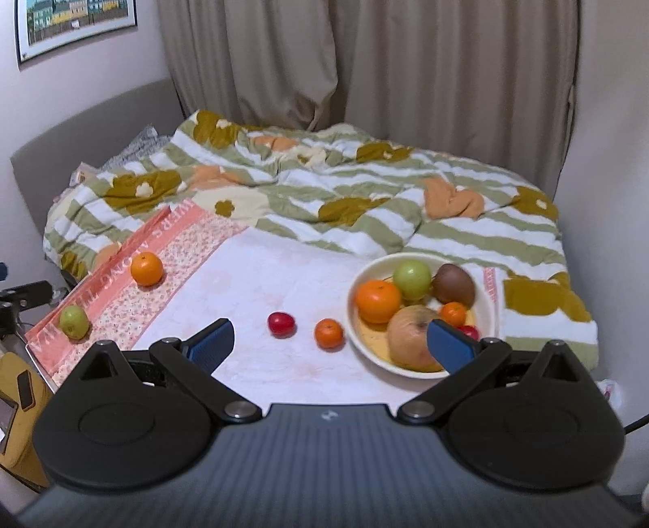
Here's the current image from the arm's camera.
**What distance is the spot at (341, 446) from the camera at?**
5 centimeters

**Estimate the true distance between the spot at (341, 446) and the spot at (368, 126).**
154 centimeters

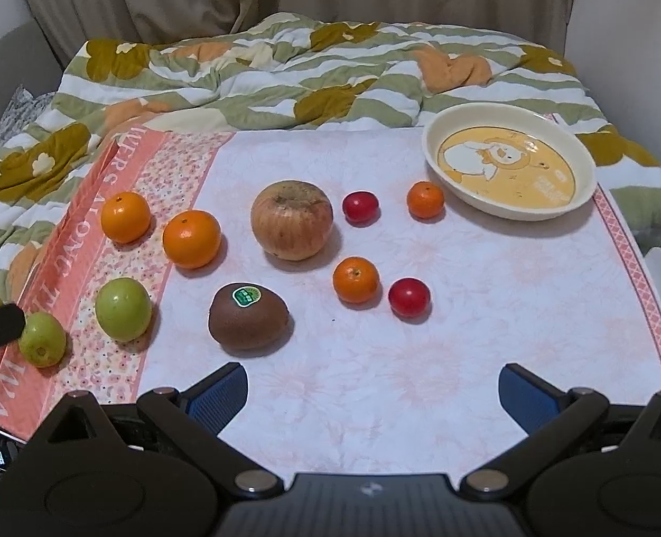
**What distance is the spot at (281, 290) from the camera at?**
34 centimeters

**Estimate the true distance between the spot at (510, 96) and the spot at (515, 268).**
71 centimeters

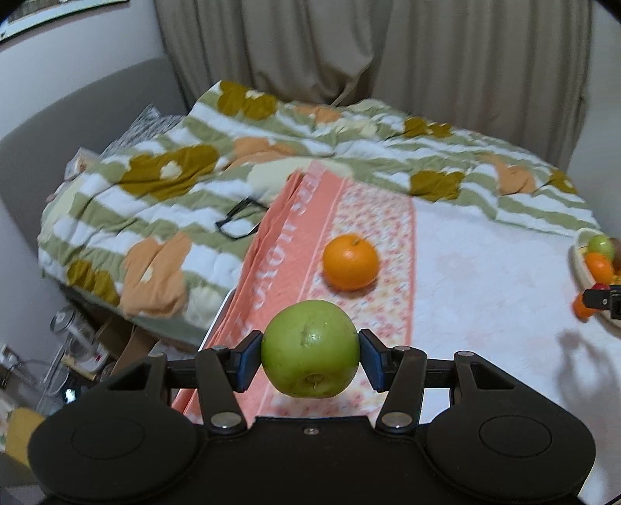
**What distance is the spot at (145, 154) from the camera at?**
78 centimeters

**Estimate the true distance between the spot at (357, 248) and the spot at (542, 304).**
25 centimeters

